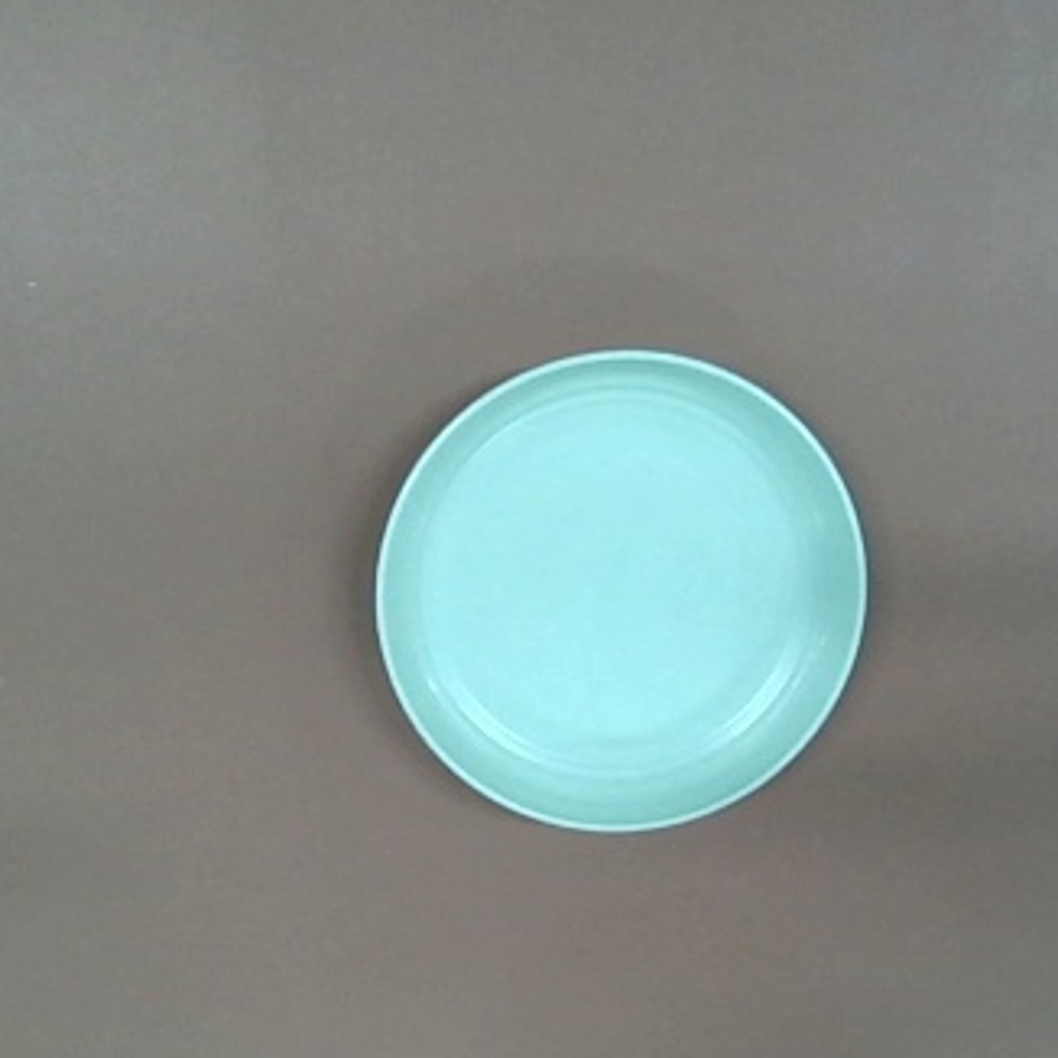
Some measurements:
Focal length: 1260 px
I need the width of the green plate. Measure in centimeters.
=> approx. 19.8 cm
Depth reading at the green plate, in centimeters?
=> approx. 52.7 cm
